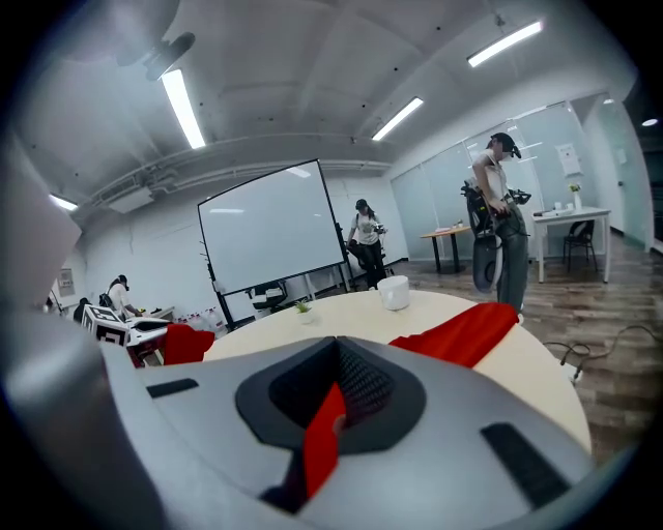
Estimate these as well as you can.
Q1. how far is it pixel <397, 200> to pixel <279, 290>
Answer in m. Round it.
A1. The 3D distance between pixel <397, 200> and pixel <279, 290> comes to 3.80 m.

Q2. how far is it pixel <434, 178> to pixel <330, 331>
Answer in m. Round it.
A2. The 3D distance between pixel <434, 178> and pixel <330, 331> comes to 3.88 m.

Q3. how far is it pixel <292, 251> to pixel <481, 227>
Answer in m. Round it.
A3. The 3D distance between pixel <292, 251> and pixel <481, 227> comes to 1.53 m.

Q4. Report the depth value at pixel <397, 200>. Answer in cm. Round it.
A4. Seen from the camera, pixel <397, 200> lies at a depth of 408 cm.

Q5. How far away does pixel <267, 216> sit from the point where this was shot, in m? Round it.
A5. The z-distance from the camera to pixel <267, 216> is 1.19 m.

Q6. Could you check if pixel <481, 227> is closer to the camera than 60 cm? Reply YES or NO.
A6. NO.

